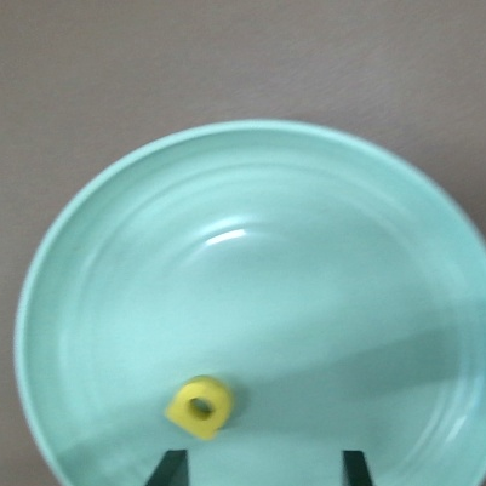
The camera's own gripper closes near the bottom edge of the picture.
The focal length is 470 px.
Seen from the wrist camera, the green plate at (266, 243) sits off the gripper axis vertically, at 0.081 m up.
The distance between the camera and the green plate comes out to 0.194 m.
